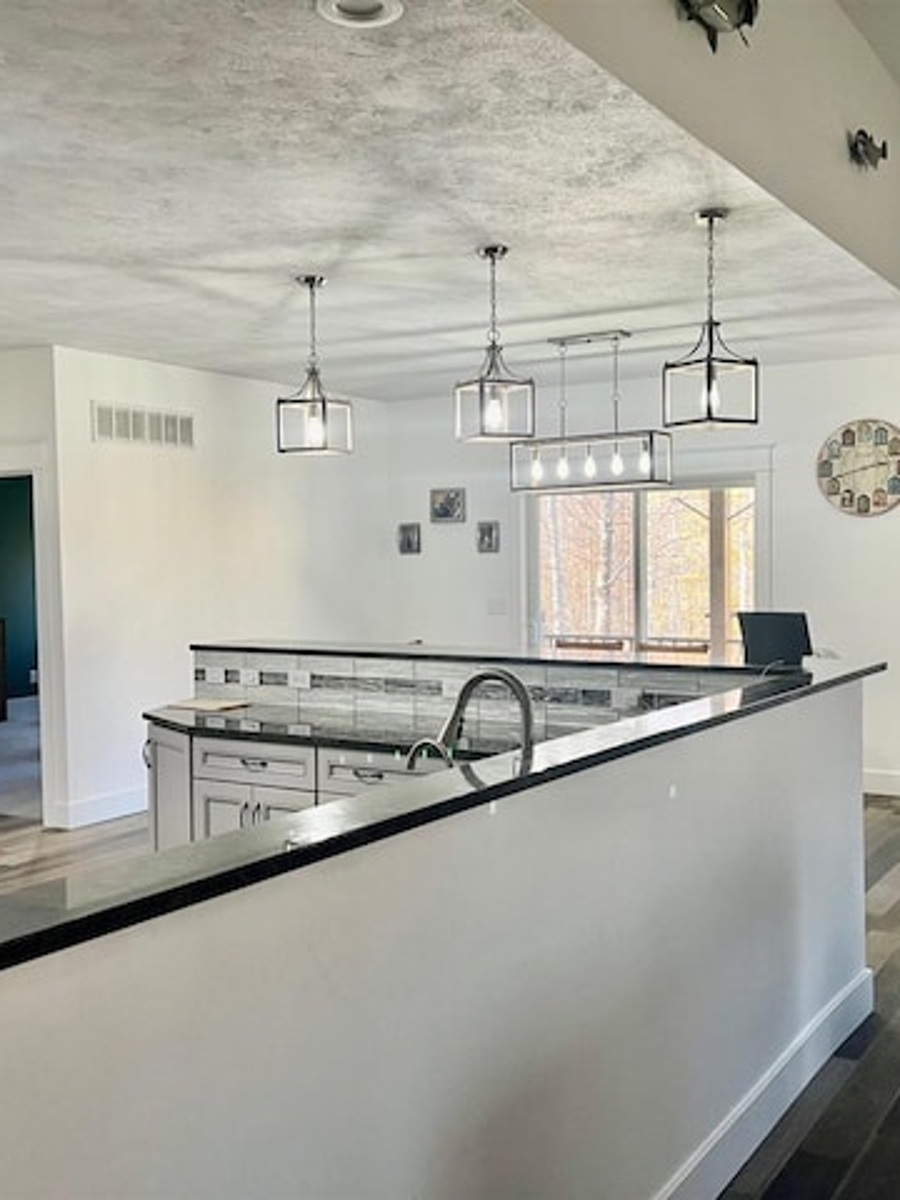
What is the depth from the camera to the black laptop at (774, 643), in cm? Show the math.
Opposite edges: (740, 638), (811, 638)
Real size parallel to the image plane ≈ 35.3 cm
Size in pixels = 811 - 740 = 71 px
Focal length ≈ 1130 px
Distance = focal length × real size / size in pixels = 1130 × 35.3 / 71 = 561.8 cm
